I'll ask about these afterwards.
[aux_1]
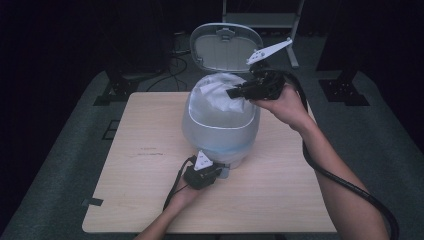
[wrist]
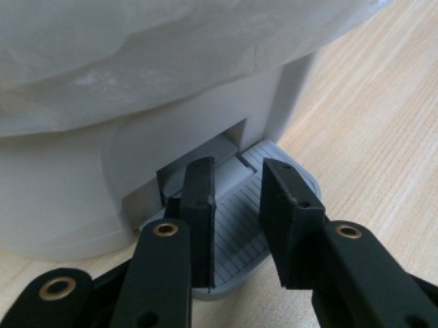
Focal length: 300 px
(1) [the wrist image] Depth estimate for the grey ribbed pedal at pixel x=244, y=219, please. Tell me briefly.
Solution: The camera is 0.102 m from the grey ribbed pedal at pixel x=244, y=219.
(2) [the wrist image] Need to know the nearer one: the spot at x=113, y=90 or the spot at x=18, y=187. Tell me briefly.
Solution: That would be the spot at x=113, y=90.
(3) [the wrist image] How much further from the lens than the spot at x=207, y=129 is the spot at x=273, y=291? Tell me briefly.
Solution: Roughly 0.022 m.
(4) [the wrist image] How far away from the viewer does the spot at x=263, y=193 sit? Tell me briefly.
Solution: It's roughly 0.095 m from the lens.
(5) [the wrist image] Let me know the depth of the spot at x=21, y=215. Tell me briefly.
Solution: The depth is 0.074 m.
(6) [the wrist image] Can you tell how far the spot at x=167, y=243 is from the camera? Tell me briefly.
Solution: The depth is 0.062 m.
